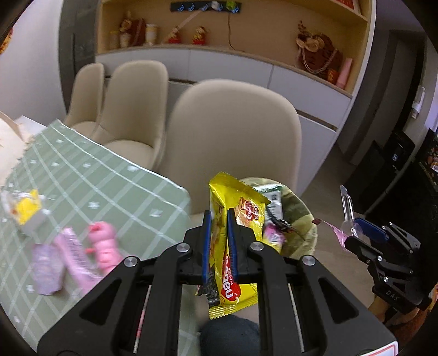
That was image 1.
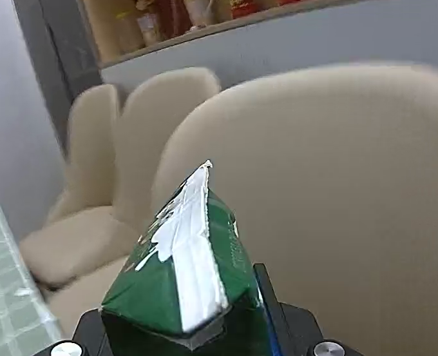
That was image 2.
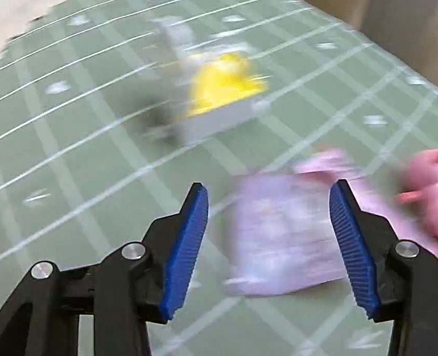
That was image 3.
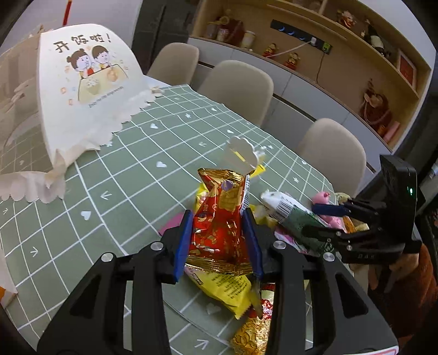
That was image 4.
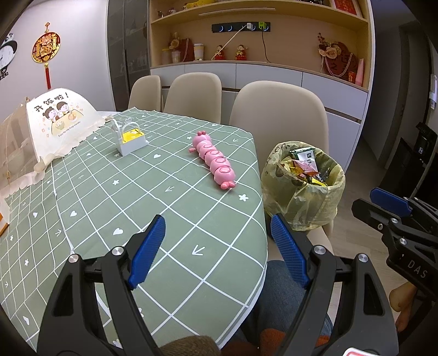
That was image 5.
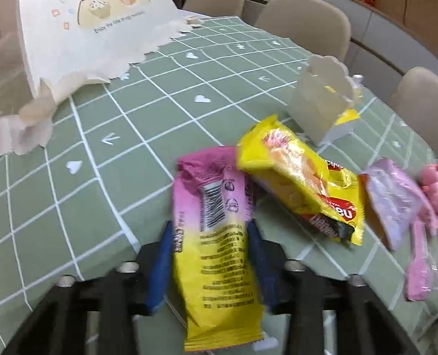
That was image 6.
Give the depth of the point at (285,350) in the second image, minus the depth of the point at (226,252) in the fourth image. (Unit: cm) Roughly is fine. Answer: -2
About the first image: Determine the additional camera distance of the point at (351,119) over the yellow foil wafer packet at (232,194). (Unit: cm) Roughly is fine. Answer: 171
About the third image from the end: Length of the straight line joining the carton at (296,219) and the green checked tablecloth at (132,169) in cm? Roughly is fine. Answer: 24
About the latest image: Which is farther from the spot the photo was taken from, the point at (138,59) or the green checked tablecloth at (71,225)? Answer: point at (138,59)
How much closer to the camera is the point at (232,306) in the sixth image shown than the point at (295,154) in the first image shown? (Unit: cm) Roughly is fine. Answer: 37
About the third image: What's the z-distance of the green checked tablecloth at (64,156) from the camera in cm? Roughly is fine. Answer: 21
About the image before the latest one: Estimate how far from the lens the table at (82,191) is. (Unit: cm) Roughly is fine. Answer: 23
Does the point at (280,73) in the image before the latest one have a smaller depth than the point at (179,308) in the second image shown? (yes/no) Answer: no
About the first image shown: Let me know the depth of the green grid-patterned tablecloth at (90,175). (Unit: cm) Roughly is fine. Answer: 25
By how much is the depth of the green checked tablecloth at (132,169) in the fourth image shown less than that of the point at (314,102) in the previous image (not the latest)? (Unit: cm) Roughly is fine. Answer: 30
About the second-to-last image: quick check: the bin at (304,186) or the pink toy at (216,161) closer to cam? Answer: pink toy
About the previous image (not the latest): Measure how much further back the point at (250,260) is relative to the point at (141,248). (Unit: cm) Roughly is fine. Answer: 9
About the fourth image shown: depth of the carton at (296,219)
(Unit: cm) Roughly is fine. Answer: 19
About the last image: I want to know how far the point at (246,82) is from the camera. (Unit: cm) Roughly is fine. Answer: 24
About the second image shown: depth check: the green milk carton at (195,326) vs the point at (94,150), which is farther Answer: point at (94,150)
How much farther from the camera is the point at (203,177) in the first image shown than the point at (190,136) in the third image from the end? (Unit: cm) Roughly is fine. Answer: 15
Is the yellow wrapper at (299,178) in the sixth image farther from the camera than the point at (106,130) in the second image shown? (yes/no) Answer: no
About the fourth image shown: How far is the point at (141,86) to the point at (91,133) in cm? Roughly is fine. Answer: 22
